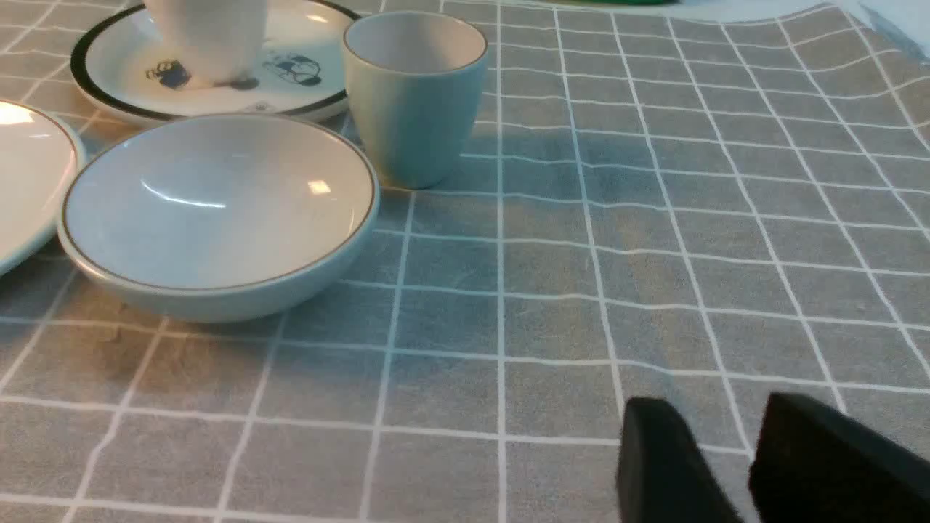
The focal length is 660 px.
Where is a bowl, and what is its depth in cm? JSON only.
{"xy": [218, 211], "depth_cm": 32.8}
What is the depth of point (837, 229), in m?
0.375
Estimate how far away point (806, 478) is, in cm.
9.9
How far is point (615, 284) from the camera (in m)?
0.327
